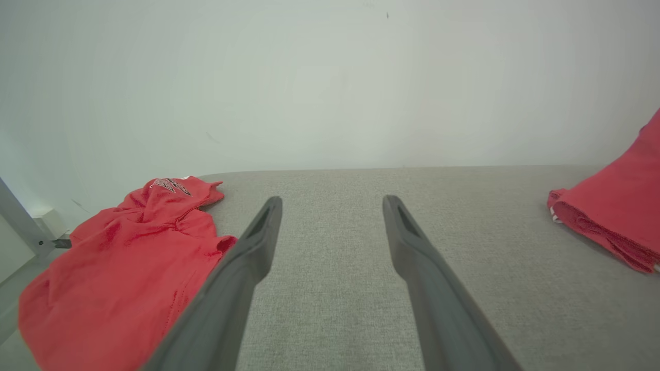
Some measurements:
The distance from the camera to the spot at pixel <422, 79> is 0.52 m.
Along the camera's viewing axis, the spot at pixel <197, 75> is 0.53 m out.
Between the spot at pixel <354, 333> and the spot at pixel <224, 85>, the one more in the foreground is the spot at pixel <354, 333>.
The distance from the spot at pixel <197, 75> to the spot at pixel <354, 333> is 0.59 m.
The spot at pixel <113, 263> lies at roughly 0.25 m from the camera.
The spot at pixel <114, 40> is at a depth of 0.50 m.
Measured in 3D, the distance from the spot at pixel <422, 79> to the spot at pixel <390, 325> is 0.50 m.
